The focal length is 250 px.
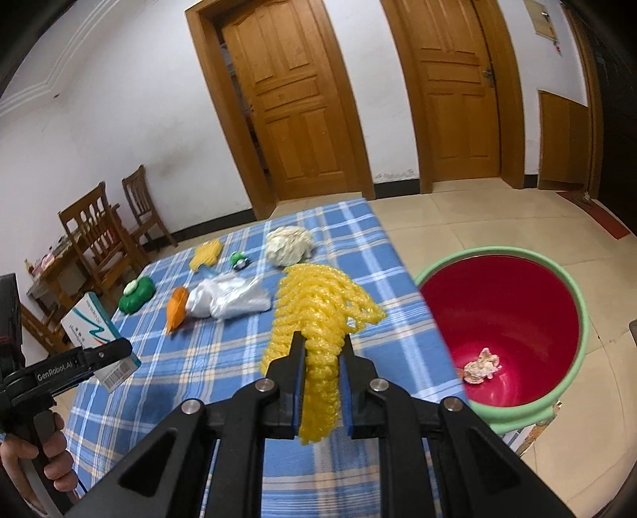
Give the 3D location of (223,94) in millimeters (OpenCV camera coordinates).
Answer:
(-698, -1323, 1310)

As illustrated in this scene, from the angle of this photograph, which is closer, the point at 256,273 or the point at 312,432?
the point at 312,432

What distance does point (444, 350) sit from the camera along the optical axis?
0.18 m

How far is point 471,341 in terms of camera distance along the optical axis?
379mm

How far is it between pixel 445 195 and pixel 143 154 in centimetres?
258.2

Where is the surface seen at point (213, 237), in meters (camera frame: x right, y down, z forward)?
(-0.945, -0.353, 2.020)

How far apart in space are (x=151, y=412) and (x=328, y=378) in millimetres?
239

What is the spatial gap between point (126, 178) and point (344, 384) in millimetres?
2704

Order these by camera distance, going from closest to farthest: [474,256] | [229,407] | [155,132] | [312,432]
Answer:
[229,407] → [312,432] → [474,256] → [155,132]

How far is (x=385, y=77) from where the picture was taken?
113.9cm

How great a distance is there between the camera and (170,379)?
9.01 inches

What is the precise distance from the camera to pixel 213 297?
0.914 ft

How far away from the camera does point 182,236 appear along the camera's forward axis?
2181mm

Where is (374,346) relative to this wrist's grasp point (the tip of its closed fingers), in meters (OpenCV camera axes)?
(0.047, 0.025, 0.076)

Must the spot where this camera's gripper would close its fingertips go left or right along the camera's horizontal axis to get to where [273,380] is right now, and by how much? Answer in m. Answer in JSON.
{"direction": "left", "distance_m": 0.018}

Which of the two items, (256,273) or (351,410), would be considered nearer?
(351,410)

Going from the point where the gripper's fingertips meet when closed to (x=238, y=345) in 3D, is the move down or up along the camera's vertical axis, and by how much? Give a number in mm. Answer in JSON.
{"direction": "down", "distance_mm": 38}

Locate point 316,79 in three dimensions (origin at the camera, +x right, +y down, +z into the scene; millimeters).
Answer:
(-22, -1449, 1372)

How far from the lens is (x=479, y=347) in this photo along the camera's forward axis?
0.37 meters

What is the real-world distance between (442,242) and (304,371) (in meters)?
1.27

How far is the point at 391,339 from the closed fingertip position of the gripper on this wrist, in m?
0.10

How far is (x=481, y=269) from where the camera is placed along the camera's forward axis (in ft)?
1.00

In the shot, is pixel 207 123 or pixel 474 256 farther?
pixel 207 123

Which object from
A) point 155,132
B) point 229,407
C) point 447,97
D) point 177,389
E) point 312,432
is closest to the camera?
point 229,407

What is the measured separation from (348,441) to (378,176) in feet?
5.74

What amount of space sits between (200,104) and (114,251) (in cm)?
121.7

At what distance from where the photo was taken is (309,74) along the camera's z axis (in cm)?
135.4
